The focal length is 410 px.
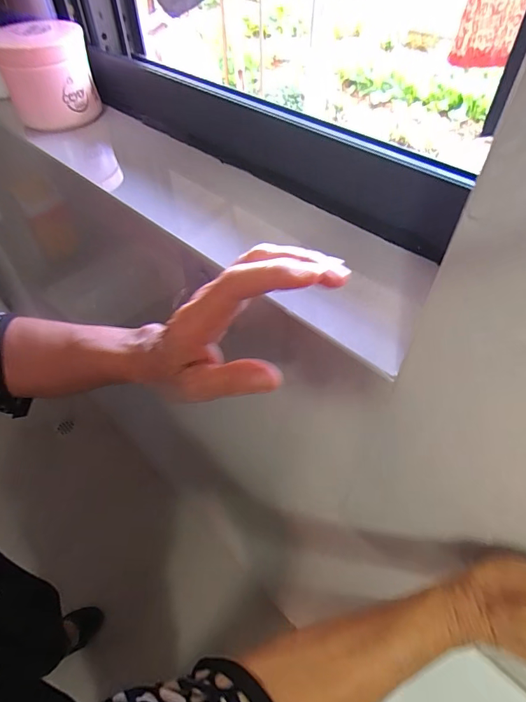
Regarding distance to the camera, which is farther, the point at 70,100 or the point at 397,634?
the point at 70,100

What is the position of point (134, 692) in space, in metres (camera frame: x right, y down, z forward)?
(-0.083, 0.218, 0.250)

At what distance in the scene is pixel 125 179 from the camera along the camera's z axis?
610mm

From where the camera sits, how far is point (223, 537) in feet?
4.013

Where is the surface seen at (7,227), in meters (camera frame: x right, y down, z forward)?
(-1.029, -0.495, 1.652)

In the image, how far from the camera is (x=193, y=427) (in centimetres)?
64.7

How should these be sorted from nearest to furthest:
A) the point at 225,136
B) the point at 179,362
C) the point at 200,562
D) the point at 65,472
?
1. the point at 179,362
2. the point at 225,136
3. the point at 200,562
4. the point at 65,472

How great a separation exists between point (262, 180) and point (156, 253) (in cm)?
140.4

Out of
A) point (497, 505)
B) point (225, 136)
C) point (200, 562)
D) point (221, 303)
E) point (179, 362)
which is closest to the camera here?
point (221, 303)

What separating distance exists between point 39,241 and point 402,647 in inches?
74.27

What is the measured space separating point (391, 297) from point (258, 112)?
0.213m

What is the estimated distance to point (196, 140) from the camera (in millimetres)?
472

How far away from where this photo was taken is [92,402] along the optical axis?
1.467 m

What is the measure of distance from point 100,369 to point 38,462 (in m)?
1.321

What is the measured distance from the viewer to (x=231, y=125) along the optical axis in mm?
425

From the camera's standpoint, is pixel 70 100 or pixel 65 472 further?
pixel 65 472

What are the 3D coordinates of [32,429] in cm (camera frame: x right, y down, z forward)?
(-81.4, 27.6, 141.5)

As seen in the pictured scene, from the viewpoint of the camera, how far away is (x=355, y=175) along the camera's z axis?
352 millimetres

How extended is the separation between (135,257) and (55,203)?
0.355m

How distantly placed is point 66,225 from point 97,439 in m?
0.890

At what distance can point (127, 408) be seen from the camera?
1.463 meters

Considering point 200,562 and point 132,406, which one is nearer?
point 200,562

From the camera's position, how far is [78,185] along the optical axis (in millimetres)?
1572
